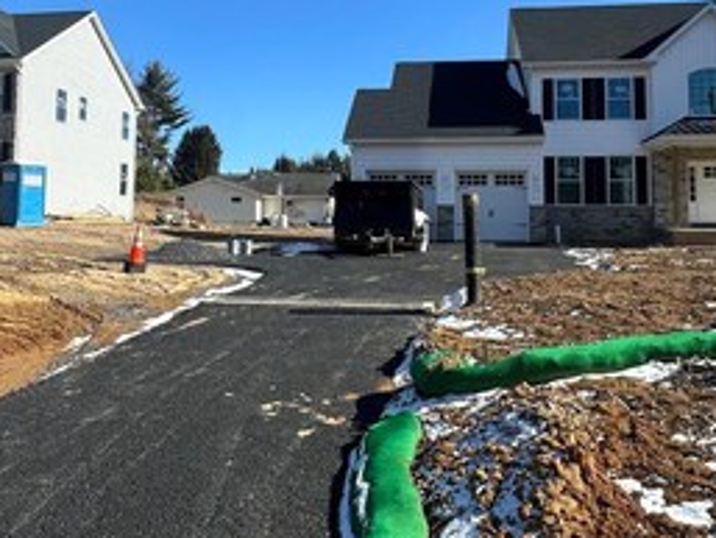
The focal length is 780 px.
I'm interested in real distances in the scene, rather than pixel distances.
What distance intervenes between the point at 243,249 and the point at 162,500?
1453 centimetres

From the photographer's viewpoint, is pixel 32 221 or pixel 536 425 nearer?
pixel 536 425

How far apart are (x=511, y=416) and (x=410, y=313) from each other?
564cm

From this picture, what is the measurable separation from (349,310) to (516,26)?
20662 mm

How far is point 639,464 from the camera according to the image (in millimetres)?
4820

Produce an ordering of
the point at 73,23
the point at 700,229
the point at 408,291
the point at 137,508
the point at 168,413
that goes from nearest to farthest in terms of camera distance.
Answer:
the point at 137,508 → the point at 168,413 → the point at 408,291 → the point at 700,229 → the point at 73,23

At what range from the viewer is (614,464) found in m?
4.81

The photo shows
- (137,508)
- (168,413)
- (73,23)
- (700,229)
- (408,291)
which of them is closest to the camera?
(137,508)

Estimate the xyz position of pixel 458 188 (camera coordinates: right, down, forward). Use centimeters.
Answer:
(346, -294, 2714)

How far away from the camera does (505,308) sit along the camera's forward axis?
11039mm

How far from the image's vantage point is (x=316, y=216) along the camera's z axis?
63712mm

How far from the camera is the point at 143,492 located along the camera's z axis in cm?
539

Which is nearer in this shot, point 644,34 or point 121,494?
point 121,494

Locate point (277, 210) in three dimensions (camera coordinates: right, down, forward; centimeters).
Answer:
(-645, -492, 6173)

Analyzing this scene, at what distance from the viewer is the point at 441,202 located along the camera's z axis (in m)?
27.1

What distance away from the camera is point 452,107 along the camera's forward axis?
2859cm

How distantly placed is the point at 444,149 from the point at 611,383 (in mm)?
21274

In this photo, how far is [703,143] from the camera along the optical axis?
24.8m

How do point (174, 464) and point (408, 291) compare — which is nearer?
point (174, 464)

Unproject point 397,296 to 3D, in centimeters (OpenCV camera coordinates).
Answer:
(63, 39, 1309)

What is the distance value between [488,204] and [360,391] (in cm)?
2031

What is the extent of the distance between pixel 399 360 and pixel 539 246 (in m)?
17.5

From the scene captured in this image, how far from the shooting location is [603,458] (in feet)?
15.9
